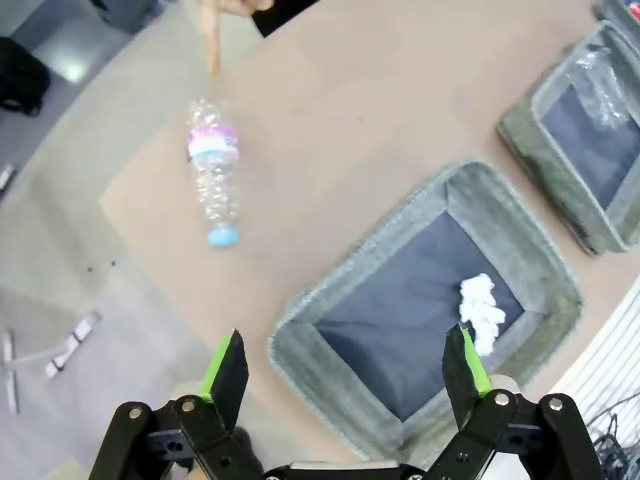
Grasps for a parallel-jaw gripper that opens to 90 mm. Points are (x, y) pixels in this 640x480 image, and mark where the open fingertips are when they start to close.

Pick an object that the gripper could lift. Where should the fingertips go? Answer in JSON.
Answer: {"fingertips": [[184, 158], [250, 162]]}

